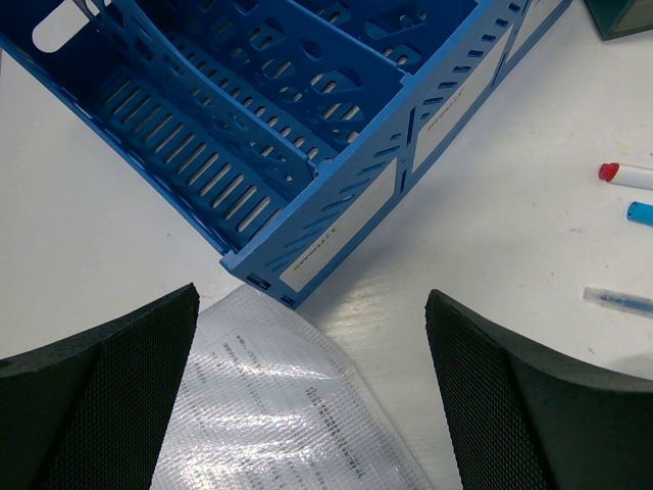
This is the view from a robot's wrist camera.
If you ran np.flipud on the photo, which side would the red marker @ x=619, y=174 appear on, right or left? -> Right
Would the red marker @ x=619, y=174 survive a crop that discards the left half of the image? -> Yes
